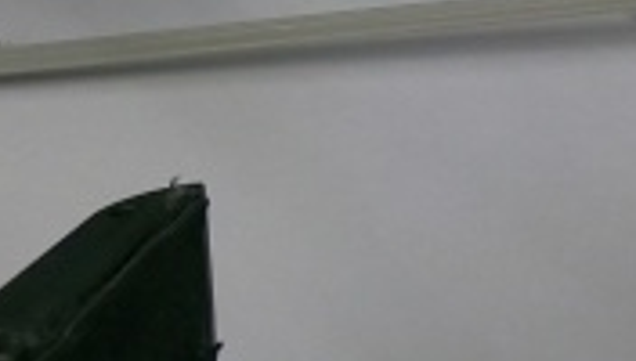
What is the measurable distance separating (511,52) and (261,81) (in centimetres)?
8.1

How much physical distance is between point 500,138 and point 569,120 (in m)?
0.021

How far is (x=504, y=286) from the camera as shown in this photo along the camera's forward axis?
0.192m

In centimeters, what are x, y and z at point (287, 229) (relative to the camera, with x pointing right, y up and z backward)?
(-0.7, -1.3, -22.0)

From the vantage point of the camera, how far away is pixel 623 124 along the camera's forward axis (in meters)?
0.215

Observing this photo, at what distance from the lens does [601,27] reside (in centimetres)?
24.3

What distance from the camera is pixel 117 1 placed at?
0.308 m

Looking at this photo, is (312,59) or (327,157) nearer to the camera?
(327,157)

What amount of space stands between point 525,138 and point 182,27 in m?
0.134

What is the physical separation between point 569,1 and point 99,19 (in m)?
0.169

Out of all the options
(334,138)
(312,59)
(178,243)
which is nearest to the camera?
(178,243)

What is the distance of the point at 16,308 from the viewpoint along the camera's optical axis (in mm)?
73

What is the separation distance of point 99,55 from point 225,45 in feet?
0.140

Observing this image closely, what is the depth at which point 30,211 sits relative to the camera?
0.246 meters

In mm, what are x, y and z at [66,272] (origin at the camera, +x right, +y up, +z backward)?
(-23, -8, -78)

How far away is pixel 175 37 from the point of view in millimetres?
273

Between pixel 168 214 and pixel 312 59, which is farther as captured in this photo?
pixel 312 59

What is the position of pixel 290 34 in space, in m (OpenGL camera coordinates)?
(-0.008, 0.048, -0.260)

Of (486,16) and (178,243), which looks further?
(486,16)

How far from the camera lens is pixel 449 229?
20.7 cm

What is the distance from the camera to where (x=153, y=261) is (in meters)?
0.082

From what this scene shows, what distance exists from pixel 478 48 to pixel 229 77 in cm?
8.2

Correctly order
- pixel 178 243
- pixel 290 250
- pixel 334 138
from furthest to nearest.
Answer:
pixel 334 138
pixel 290 250
pixel 178 243
